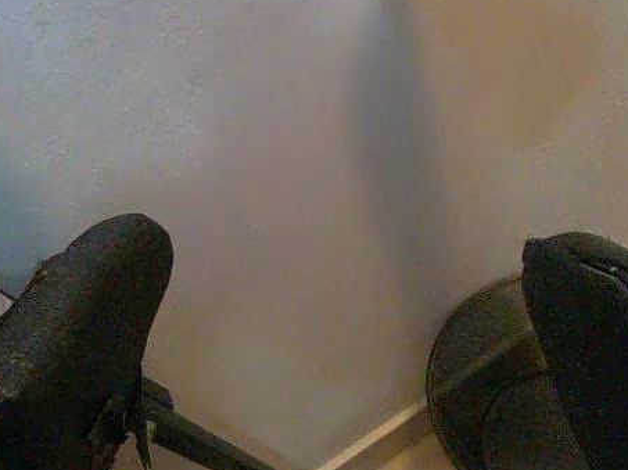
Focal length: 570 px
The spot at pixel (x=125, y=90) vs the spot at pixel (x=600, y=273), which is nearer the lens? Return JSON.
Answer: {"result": "spot at pixel (x=600, y=273)"}
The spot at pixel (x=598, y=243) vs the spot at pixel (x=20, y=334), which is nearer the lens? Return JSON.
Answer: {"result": "spot at pixel (x=20, y=334)"}
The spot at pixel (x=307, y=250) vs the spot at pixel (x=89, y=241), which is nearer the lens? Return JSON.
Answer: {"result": "spot at pixel (x=89, y=241)"}
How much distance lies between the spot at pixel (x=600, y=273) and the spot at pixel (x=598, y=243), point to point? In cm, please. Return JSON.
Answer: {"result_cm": 0.9}
